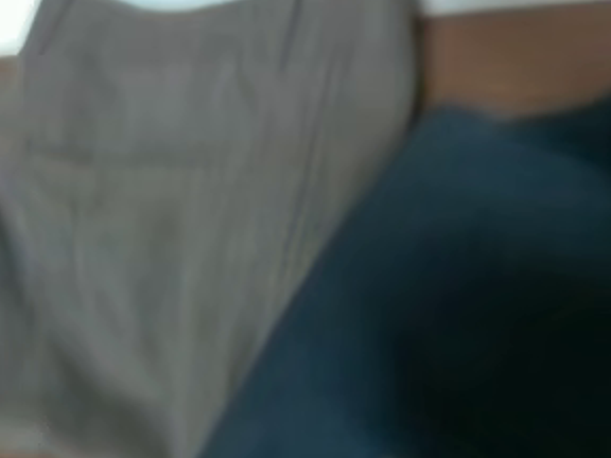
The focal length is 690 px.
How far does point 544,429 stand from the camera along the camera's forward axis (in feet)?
0.76

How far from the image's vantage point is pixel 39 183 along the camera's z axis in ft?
1.17

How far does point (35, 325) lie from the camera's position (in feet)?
1.06

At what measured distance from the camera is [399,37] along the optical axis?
319 millimetres

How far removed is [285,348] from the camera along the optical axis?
25.8cm

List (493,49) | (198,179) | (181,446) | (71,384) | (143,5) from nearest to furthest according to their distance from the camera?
1. (181,446)
2. (71,384)
3. (198,179)
4. (493,49)
5. (143,5)

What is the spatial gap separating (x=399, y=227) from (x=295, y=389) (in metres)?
0.07

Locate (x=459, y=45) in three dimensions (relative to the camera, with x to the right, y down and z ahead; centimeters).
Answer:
(7.4, -9.0, 36.0)

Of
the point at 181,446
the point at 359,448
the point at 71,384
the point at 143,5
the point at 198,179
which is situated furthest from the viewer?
the point at 143,5

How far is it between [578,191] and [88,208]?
223mm

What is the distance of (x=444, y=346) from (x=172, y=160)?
161 millimetres

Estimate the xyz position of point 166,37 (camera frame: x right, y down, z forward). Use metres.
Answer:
(-0.077, -0.106, 0.378)

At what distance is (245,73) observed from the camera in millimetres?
339

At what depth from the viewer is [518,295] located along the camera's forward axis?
0.832ft

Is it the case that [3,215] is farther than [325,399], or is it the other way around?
[3,215]

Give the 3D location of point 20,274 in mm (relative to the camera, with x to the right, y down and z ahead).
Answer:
(-147, 23, 337)

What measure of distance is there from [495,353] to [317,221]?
0.09 metres

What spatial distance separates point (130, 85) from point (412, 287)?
0.668 ft

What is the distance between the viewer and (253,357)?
0.890ft

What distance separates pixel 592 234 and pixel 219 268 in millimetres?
143

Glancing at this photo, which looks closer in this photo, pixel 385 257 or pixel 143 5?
pixel 385 257

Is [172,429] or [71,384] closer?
[172,429]

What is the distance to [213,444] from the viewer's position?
0.26m
